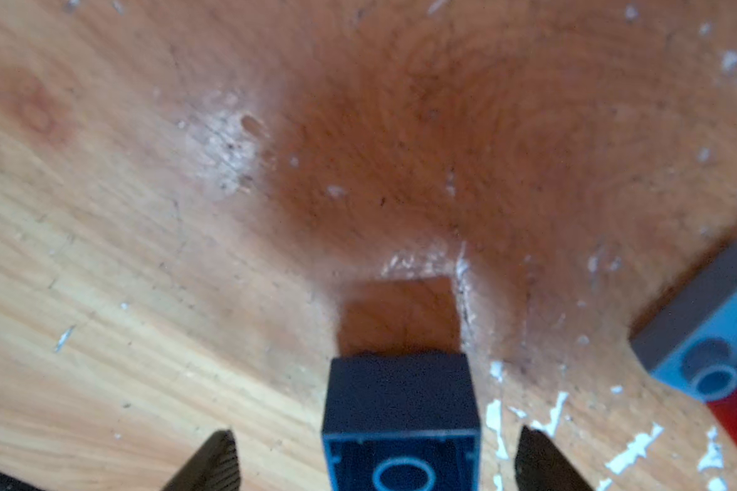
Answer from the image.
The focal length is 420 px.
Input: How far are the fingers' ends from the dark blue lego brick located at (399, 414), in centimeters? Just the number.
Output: 1.6
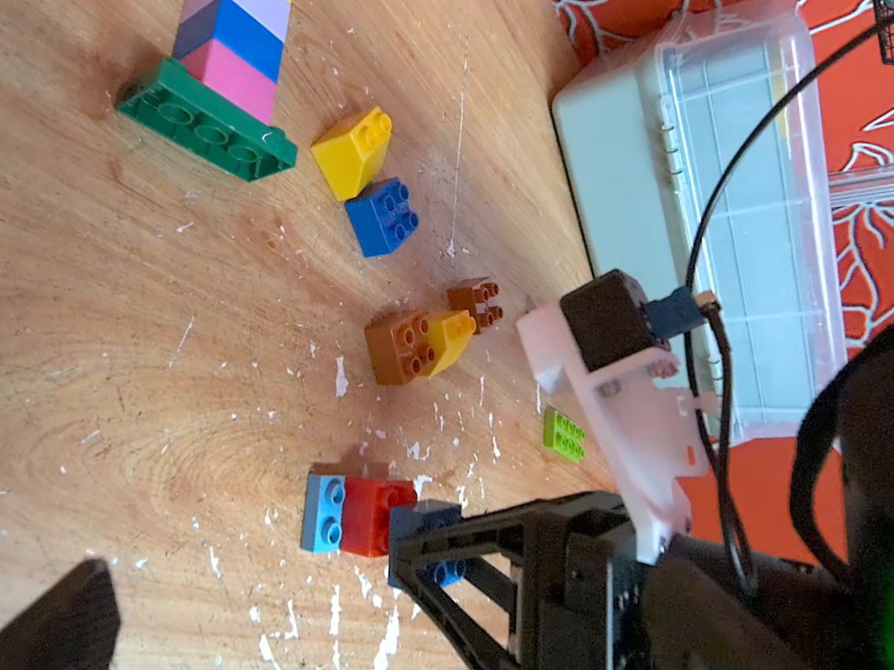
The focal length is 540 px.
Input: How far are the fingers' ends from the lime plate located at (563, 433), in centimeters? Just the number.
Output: 42.9
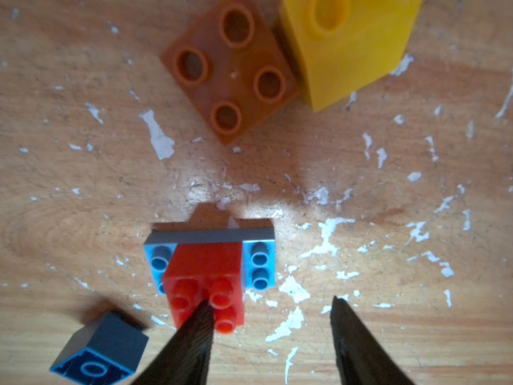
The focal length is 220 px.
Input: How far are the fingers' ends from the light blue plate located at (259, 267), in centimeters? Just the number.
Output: 1.7
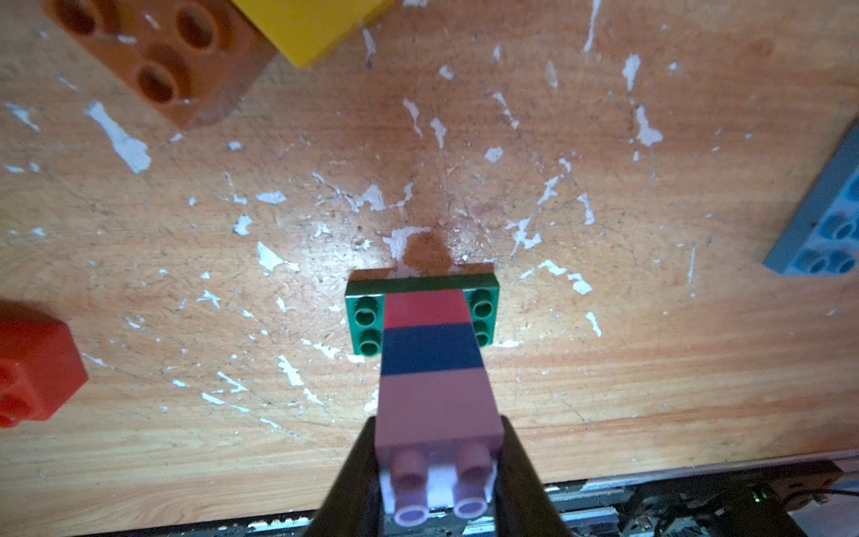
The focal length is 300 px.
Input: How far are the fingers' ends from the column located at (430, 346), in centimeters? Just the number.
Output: 2.5
